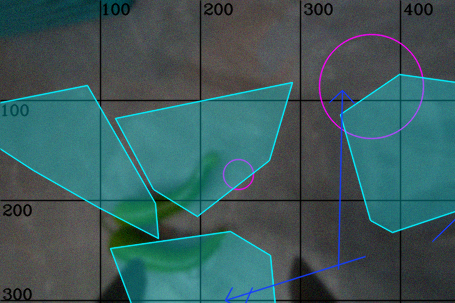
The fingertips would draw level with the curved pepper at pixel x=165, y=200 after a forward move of 88 millimeters.
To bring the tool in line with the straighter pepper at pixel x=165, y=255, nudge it left.
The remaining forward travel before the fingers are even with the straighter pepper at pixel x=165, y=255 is 65 millimeters.
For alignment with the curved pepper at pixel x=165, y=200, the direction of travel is left.
